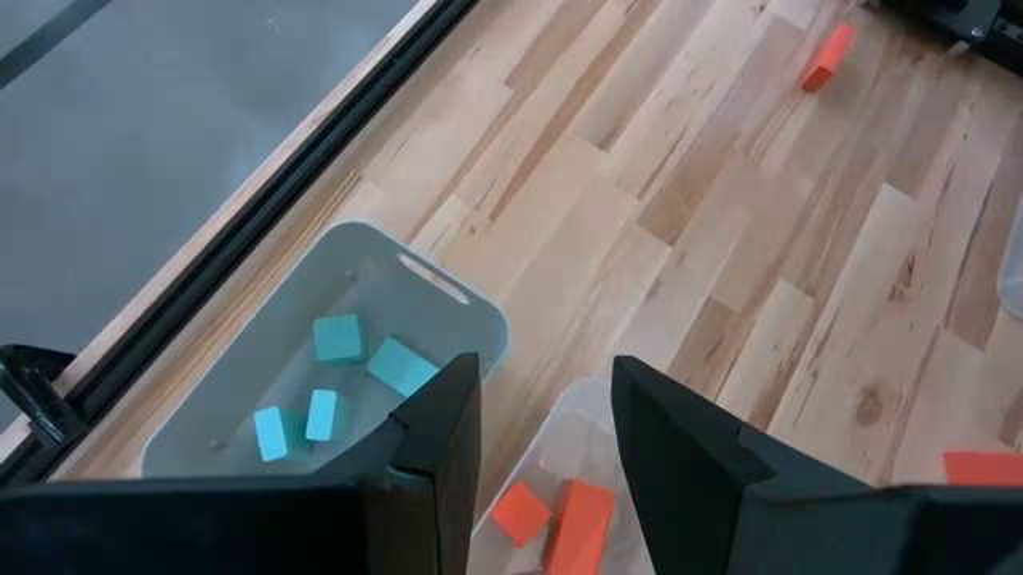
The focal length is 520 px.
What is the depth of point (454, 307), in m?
0.36
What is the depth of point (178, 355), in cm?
37.5
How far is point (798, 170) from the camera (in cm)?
47.0
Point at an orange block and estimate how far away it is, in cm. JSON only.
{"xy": [566, 542], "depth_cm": 32.8}
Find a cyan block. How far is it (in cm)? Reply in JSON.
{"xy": [400, 368], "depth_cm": 37.0}
